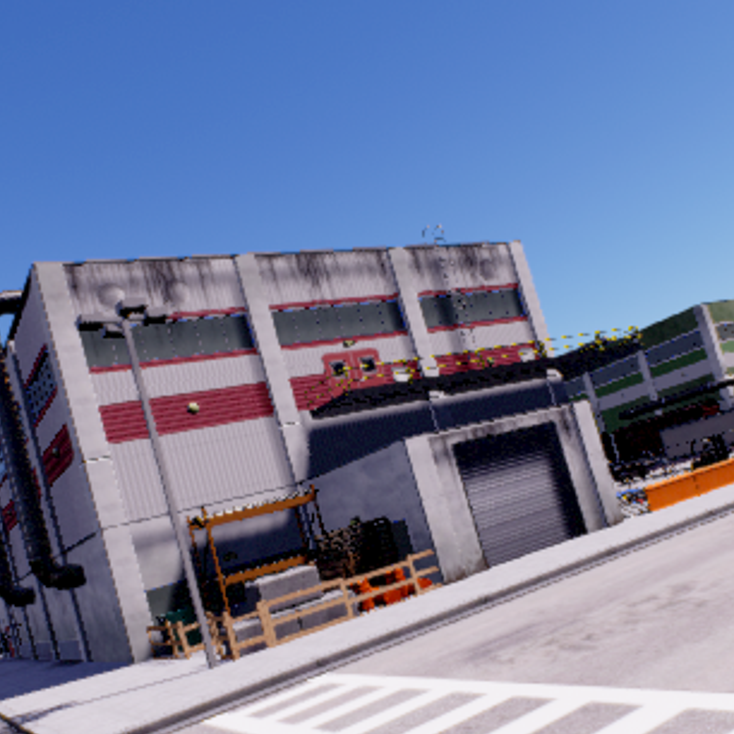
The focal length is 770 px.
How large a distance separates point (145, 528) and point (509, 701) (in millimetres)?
20348

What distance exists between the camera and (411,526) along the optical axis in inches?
978

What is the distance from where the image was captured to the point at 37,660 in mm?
42939

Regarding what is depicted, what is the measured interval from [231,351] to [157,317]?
32.9 ft

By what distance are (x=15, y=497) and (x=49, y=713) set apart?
43.7 ft

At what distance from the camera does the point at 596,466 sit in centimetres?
2887

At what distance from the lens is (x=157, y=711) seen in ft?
49.6

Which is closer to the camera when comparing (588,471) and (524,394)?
(588,471)

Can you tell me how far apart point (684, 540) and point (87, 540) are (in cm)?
2158

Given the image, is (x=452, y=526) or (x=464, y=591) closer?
(x=464, y=591)

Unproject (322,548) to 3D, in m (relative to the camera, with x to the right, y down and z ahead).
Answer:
(-1.58, 6.46, 26.28)

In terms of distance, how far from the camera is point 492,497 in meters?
26.5

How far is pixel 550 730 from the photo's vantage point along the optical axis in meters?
8.41

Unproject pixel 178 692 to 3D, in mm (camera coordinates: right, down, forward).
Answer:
(-4383, 7587, 16912)

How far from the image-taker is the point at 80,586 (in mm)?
30811

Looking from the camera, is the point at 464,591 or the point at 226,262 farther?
the point at 226,262

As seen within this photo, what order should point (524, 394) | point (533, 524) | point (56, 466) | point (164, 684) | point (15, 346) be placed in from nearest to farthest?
1. point (164, 684)
2. point (533, 524)
3. point (56, 466)
4. point (15, 346)
5. point (524, 394)

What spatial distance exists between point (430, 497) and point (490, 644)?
10.4 m

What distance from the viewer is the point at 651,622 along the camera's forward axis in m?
12.4

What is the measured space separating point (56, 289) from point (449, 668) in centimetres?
2181

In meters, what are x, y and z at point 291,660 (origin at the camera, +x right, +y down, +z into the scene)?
(-1.76, 6.86, 17.01)

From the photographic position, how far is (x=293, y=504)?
94.3 feet

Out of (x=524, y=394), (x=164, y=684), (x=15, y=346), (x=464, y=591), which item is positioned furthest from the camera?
(x=524, y=394)
